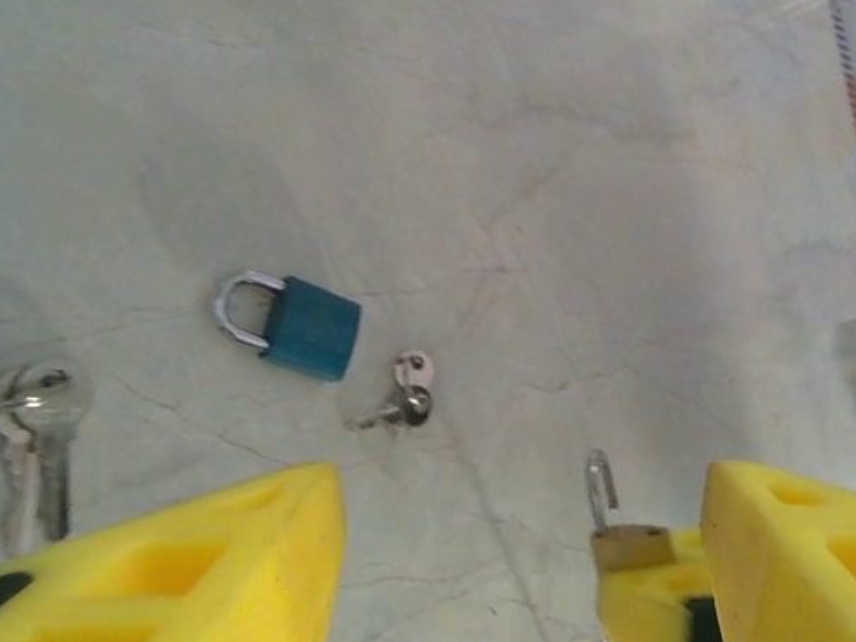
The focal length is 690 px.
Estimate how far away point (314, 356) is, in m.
0.19
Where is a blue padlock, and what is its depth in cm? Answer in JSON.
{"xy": [311, 327], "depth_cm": 19.3}
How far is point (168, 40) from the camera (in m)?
0.20
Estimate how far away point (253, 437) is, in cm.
18.6
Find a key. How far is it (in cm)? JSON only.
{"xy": [56, 391], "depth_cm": 15.6}
